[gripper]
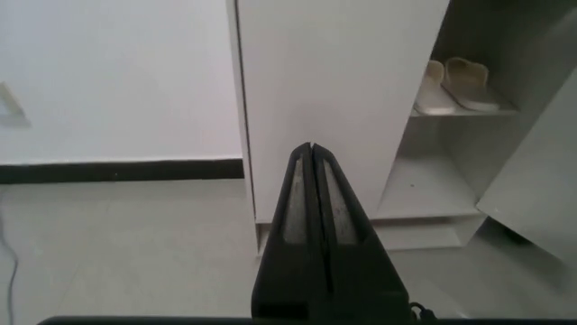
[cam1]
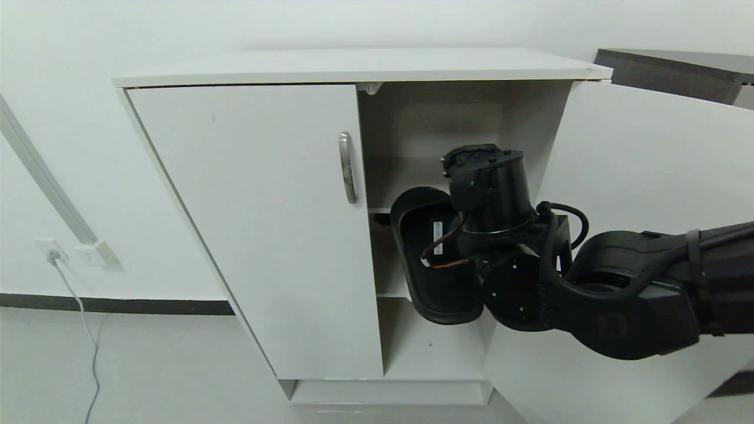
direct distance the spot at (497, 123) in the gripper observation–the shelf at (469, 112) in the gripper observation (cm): 11.7
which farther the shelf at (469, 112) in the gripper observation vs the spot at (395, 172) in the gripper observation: spot at (395, 172) in the gripper observation
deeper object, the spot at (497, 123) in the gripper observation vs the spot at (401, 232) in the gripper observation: spot at (401, 232) in the gripper observation
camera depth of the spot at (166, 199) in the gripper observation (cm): 85.8
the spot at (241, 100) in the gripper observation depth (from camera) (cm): 40.7
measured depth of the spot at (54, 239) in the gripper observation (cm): 76.4
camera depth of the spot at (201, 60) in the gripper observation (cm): 67.7
